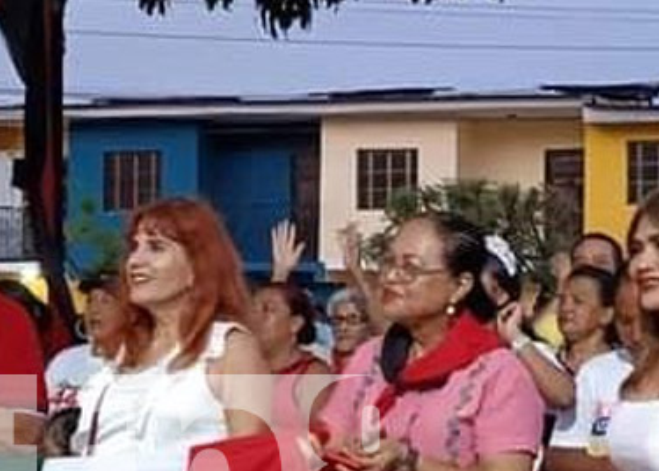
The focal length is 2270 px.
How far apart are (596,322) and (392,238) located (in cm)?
244

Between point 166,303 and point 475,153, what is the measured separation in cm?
4771

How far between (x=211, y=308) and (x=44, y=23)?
17.5 feet

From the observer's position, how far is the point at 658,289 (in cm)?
508

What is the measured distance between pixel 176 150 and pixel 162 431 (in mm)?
48634

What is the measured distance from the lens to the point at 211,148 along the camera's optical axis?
55.1 meters

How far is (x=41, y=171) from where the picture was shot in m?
10.7

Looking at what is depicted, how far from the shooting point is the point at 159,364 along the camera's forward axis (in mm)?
5707

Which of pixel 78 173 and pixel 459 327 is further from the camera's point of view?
pixel 78 173

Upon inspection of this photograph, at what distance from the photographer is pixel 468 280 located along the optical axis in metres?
5.96

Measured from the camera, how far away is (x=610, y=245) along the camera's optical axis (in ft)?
29.6

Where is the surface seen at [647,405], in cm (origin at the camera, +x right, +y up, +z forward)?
(71, -38, 508)

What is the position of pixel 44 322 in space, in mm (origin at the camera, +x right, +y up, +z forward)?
(-1214, -371, 9698)

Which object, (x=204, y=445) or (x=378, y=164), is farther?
(x=378, y=164)

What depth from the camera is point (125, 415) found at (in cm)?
570

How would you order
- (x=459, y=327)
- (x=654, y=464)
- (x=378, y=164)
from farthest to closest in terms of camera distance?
(x=378, y=164) → (x=459, y=327) → (x=654, y=464)

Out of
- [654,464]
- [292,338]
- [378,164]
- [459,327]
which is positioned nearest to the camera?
[654,464]

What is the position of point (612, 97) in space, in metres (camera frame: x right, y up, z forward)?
(6.35, 3.09, 50.99)

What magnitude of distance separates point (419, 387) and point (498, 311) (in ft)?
2.08

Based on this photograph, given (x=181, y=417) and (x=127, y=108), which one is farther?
(x=127, y=108)

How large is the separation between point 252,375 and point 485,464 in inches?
24.6

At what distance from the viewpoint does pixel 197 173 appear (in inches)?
2121

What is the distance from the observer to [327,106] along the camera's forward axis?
53072 mm
